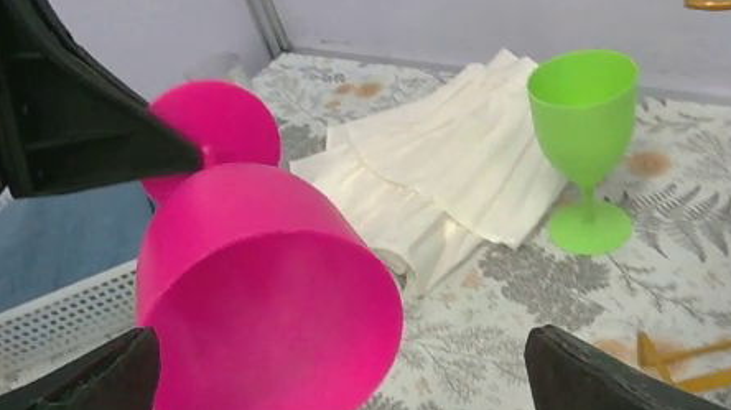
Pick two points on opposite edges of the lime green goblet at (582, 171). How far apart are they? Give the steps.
Real size ≈ 18.3 cm
Edge pixels: (582, 51), (582, 254)
Size in the image = 254 − 51 = 203 px
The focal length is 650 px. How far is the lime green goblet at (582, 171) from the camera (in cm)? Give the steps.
Distance = focal length × real size / size in the image = 650 × 18.3 / 203 = 58.6 cm
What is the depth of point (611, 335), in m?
0.530
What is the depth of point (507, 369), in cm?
53.7
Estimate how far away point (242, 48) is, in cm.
107.0
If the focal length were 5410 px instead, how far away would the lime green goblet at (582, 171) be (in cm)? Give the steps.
Distance = focal length × real size / size in the image = 5410 × 18.3 / 203 = 487.7 cm
